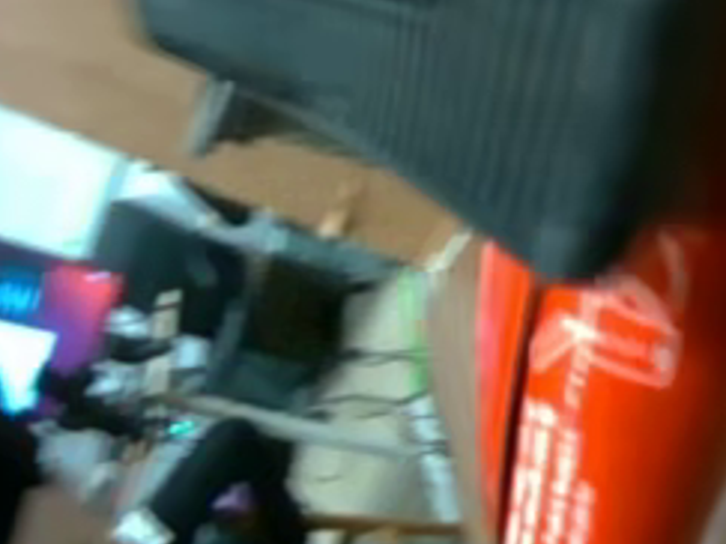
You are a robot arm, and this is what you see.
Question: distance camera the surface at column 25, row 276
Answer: approximately 3.34 m

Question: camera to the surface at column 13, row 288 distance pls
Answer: approximately 3.32 m

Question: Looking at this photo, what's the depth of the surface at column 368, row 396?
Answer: approximately 3.51 m

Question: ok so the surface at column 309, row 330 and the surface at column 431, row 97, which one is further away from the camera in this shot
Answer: the surface at column 309, row 330

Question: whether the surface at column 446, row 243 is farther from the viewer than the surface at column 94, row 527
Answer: yep

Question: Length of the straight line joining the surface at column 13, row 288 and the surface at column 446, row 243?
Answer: approximately 2.58 m

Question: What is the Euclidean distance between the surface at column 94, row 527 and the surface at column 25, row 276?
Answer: approximately 3.12 m

